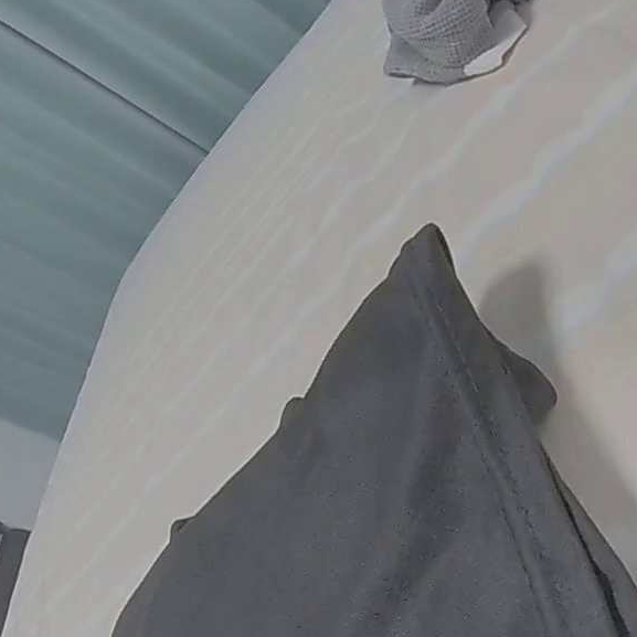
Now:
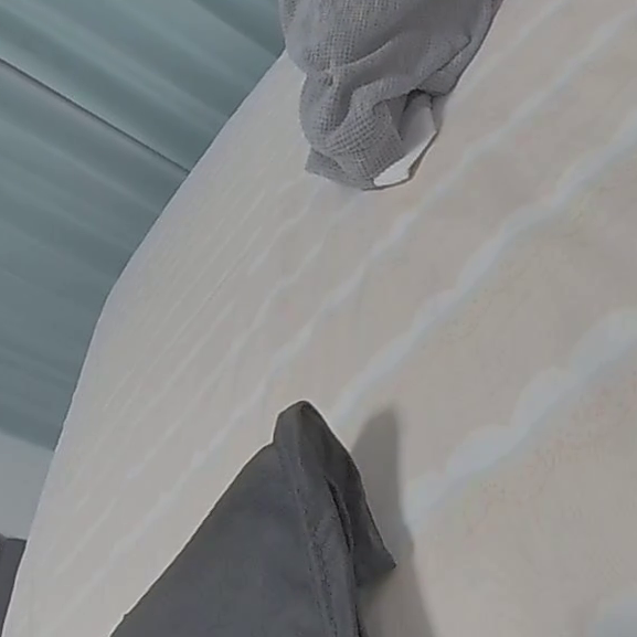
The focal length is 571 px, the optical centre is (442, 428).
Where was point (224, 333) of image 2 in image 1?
[282, 247]
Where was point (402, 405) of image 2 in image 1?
[533, 239]
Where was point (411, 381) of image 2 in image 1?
[542, 213]
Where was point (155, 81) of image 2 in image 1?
[179, 59]
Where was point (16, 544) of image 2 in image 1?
[20, 534]
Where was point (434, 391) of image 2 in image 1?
[575, 212]
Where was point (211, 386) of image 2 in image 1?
[270, 296]
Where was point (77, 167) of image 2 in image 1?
[97, 145]
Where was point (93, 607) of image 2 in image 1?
[121, 548]
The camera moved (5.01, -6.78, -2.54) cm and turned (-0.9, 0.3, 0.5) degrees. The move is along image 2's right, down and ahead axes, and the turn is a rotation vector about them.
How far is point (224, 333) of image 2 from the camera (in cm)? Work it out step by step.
In image 1: (282, 247)
Lens distortion: too large to triangulate
Depth by eye ≈ 44.2 cm
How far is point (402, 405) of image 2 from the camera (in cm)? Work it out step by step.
In image 1: (533, 239)
Lens distortion: too large to triangulate
Depth by eye ≈ 23.3 cm
